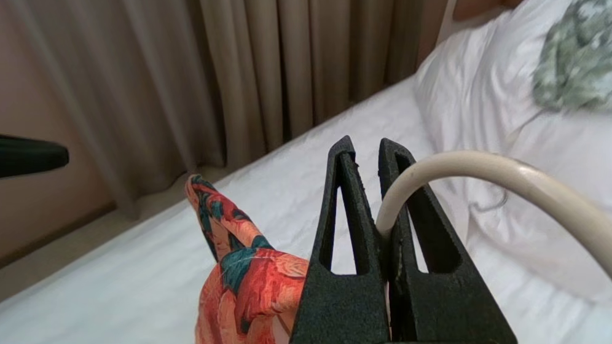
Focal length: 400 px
is the pillow at pixel (561, 147) nearer to camera compared to the point at (203, 163)
Answer yes or no.
Answer: Yes.
Using depth, how far is the point at (32, 58) from the pillow at pixel (561, 147), in meters?
Answer: 1.58 metres.
How far is the point at (34, 312) from the point at (410, 8), in meters?
Answer: 1.91 metres.
Please determine how far apart the point at (297, 180) and the point at (358, 114) are. In meters, please.
Answer: 0.34 metres.
What's the distance to the point at (32, 58) from the camera position, in meters?
Answer: 1.37 metres.
quick check: the point at (297, 180) or the point at (410, 8) closer to cam?
Answer: The point at (297, 180).
